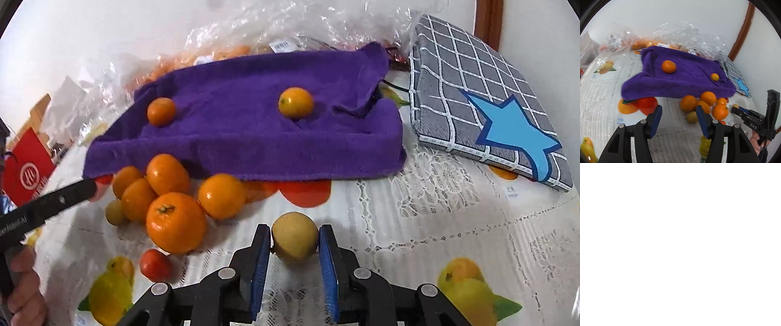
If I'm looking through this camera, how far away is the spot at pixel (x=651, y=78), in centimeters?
14
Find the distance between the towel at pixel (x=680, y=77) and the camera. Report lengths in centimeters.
23
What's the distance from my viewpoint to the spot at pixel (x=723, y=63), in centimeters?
41
